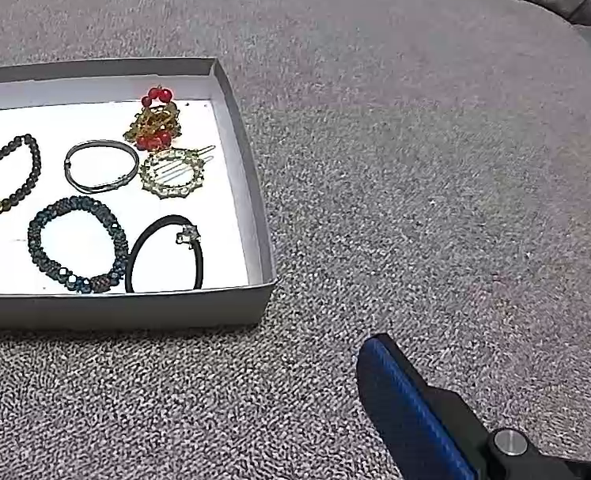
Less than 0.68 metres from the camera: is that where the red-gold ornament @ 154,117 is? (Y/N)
Y
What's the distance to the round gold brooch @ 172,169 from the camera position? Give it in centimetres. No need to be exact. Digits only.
29
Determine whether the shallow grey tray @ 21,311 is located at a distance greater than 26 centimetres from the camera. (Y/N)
N
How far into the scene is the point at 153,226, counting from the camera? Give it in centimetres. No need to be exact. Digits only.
26
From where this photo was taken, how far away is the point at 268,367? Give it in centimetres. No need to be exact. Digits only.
22
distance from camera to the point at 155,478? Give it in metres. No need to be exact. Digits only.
0.17
